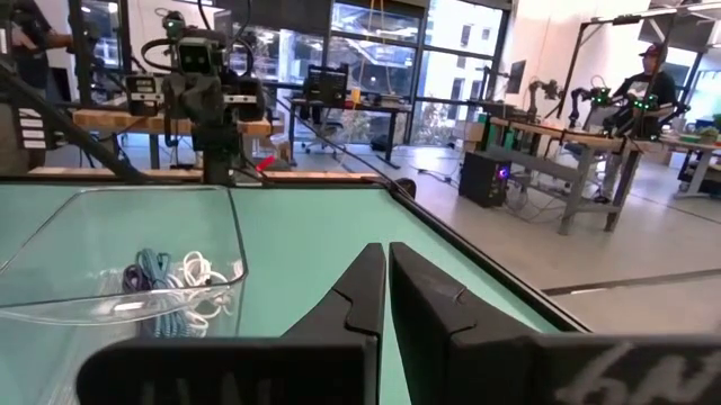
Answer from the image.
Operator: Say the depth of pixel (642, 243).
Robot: 304.1 centimetres
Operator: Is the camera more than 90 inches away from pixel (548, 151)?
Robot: yes
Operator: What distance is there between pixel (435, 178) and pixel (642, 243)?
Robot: 203.9 centimetres
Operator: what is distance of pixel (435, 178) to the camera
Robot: 428.6 centimetres
